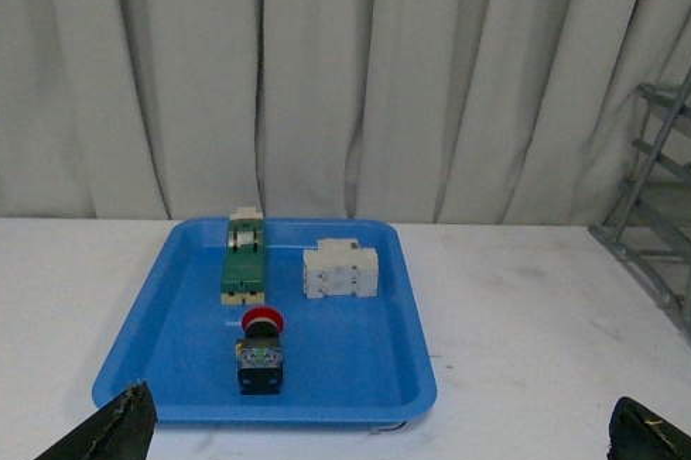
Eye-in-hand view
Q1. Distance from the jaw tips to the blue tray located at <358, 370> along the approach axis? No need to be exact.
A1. 31 cm in the pointing direction.

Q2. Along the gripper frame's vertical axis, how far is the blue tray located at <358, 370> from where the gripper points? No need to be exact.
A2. It's 25 cm down in the gripper's frame.

